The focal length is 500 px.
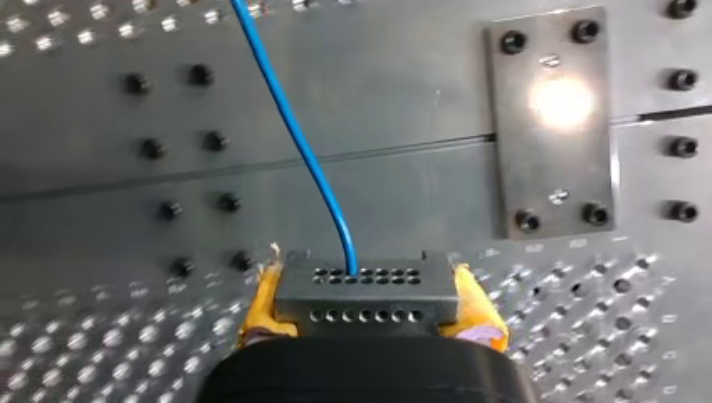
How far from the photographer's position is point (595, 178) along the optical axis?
0.757ft

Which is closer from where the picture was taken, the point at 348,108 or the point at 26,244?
the point at 348,108

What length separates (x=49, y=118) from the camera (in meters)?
0.240

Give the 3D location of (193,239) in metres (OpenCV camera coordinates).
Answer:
(-0.082, 0.012, 0.251)

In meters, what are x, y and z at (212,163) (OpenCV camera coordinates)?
(-0.070, -0.025, 0.242)

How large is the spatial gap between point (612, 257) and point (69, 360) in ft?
0.928

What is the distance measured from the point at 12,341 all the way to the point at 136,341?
0.068 metres

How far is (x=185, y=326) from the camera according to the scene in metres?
0.263

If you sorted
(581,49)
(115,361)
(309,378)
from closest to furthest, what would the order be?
(309,378)
(581,49)
(115,361)

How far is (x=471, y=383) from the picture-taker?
7.7 cm

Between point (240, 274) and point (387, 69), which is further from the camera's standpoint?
point (240, 274)

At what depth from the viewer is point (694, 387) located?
0.841 ft

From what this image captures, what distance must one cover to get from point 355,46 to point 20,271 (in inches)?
8.01

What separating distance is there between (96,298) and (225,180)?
94mm

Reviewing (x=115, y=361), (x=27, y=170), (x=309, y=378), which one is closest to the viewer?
(x=309, y=378)

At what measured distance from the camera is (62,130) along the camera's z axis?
241mm

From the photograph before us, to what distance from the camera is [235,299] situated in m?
0.258

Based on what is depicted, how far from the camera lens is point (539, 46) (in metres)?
0.219

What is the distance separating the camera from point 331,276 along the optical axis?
120 millimetres

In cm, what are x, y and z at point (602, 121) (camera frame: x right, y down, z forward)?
(10.8, -4.2, 22.5)

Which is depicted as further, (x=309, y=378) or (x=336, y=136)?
(x=336, y=136)

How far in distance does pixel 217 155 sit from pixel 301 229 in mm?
53

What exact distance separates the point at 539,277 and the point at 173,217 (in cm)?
18.2
